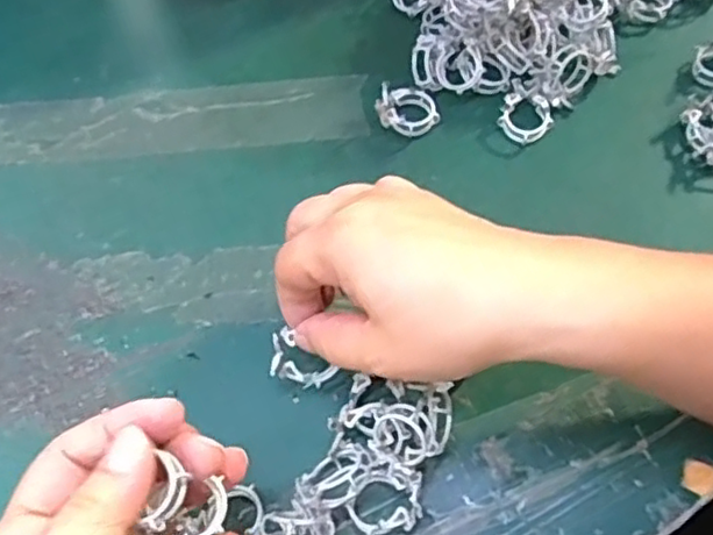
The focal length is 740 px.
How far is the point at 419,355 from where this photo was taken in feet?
0.844

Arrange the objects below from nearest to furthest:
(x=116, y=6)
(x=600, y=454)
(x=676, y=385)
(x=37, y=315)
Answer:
(x=676, y=385), (x=600, y=454), (x=37, y=315), (x=116, y=6)

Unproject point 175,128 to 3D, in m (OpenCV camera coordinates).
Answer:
(-0.098, -0.076, 0.404)

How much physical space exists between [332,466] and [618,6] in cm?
29.9

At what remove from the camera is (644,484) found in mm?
307

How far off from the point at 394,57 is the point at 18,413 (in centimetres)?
26.3

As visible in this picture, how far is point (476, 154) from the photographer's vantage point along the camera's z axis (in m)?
0.387

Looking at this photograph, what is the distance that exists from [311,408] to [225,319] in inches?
2.40

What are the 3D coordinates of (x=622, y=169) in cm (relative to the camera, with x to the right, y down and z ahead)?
(13.6, -5.0, 37.4)

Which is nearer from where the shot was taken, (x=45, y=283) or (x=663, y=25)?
(x=45, y=283)

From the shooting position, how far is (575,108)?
1.293 ft

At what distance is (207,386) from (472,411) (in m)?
0.118

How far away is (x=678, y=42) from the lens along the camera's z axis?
0.415 meters

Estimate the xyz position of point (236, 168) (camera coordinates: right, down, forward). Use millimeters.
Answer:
(-63, -52, 390)

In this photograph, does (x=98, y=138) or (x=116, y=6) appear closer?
(x=98, y=138)

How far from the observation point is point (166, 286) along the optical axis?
14.18 inches

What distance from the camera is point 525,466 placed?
12.27 inches

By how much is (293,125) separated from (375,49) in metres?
0.067

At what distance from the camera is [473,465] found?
31.2 centimetres

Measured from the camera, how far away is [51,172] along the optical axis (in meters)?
0.395

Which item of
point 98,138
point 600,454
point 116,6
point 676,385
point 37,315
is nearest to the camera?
point 676,385

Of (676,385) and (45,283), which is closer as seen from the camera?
(676,385)

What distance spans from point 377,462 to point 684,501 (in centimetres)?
12.7
